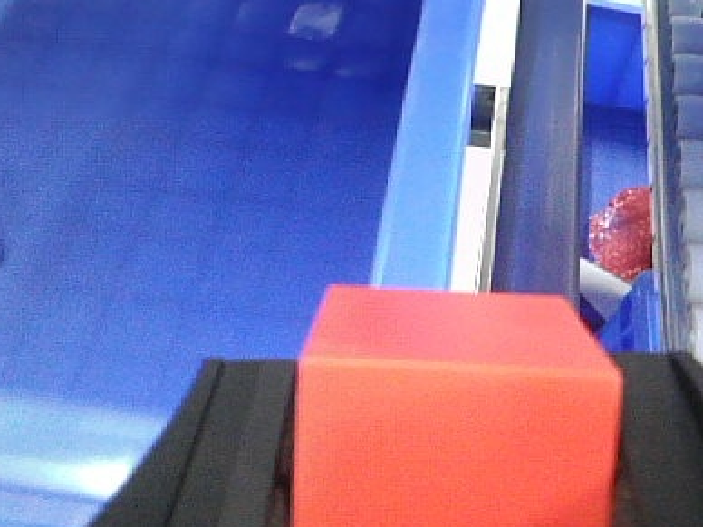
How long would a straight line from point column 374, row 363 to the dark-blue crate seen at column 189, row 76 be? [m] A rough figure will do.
Roughly 0.44 meters in a straight line.
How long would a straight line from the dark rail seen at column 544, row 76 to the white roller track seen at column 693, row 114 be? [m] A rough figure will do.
Roughly 0.10 meters in a straight line.
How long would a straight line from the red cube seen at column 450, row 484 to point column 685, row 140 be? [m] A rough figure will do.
Roughly 0.45 meters in a straight line.
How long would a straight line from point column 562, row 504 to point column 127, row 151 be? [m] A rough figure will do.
Roughly 0.41 meters in a straight line.
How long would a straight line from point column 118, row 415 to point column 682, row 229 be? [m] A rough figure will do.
Roughly 0.35 meters in a straight line.
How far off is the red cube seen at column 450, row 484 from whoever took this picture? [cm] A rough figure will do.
I'd estimate 9 centimeters.
